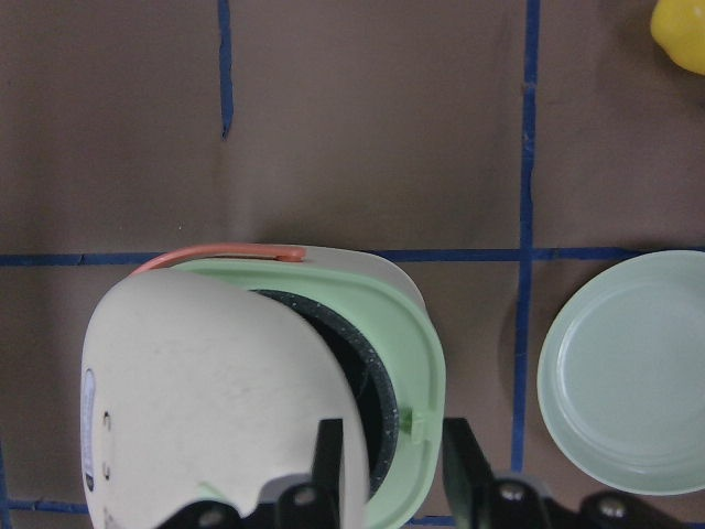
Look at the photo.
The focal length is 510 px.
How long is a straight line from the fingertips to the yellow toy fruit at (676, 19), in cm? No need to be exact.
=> about 37 centimeters
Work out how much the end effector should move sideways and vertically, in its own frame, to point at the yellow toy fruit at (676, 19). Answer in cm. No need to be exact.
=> right by 21 centimeters, then up by 21 centimeters
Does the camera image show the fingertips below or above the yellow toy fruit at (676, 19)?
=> below
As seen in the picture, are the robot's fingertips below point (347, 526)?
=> no
